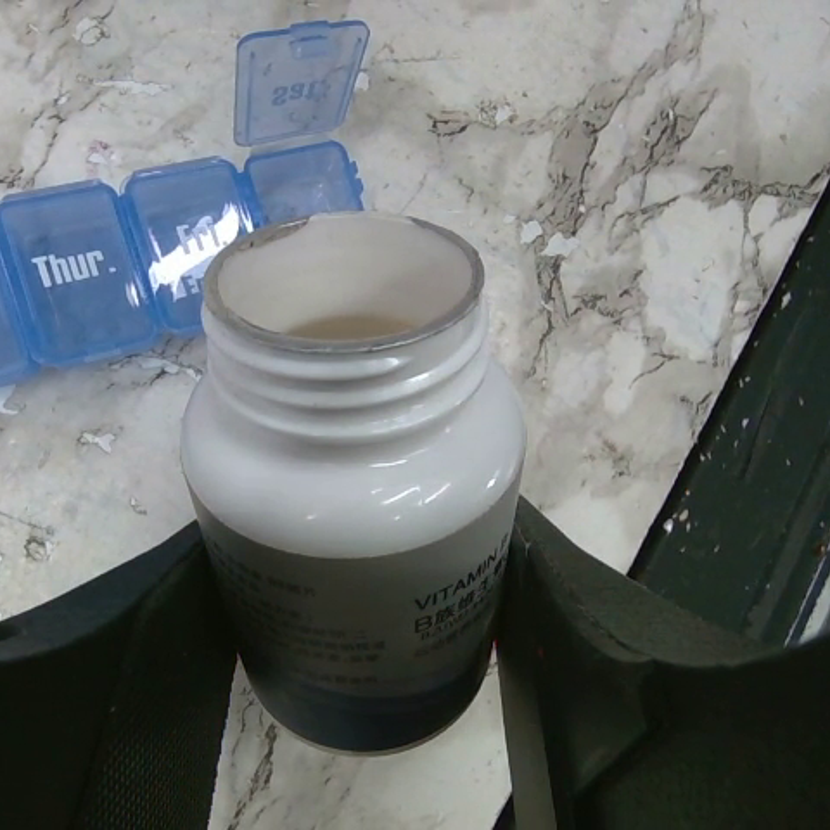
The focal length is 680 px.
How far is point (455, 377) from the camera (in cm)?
8.4
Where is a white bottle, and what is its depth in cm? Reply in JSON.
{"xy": [353, 427], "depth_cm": 8.0}
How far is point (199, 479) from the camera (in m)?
0.09
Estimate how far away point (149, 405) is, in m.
0.18
